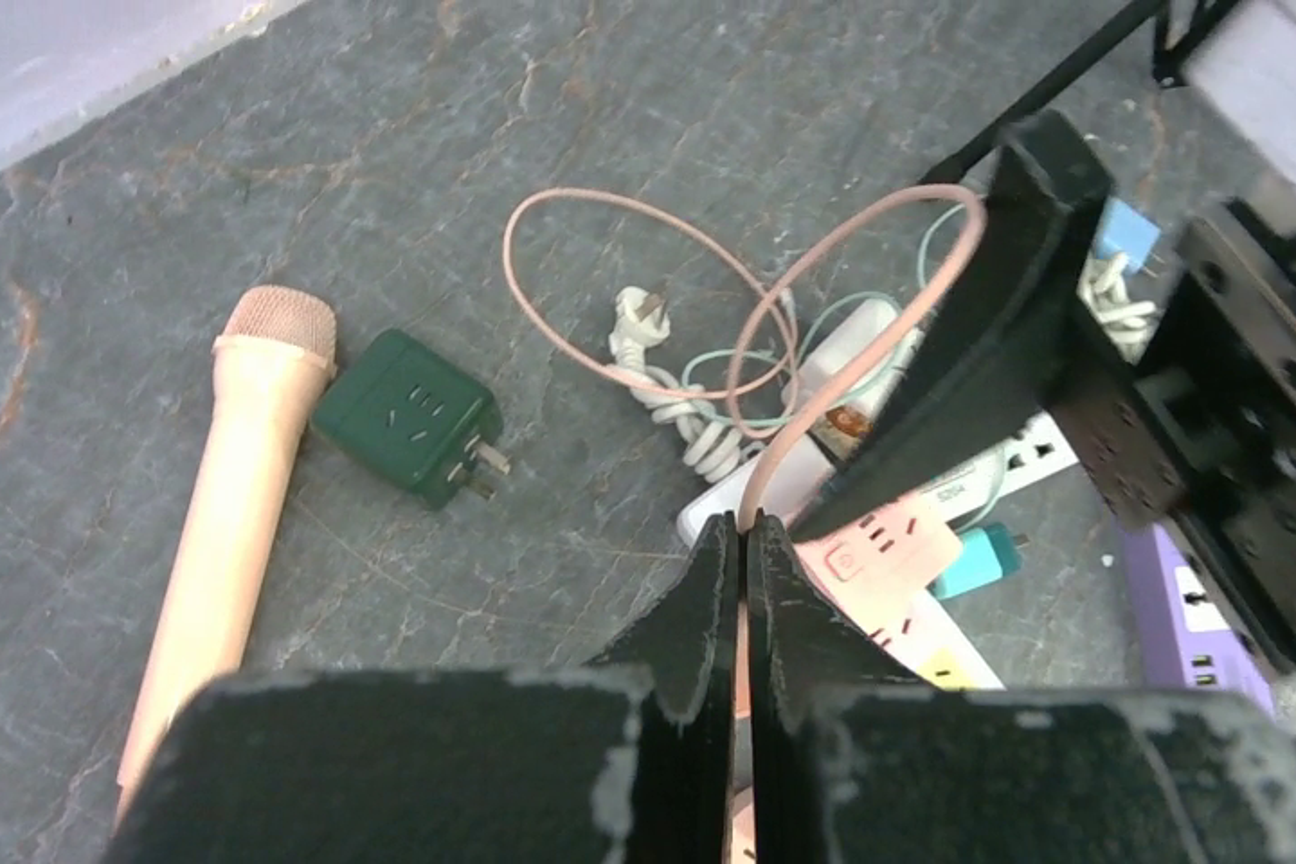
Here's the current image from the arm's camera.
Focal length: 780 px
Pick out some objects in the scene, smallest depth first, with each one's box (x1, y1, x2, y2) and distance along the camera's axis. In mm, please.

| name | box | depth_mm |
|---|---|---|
| dark green power adapter | [311, 329, 509, 509] | 332 |
| peach microphone | [117, 286, 337, 817] | 339 |
| teal plug | [929, 524, 1021, 599] | 383 |
| white cable | [608, 286, 754, 484] | 389 |

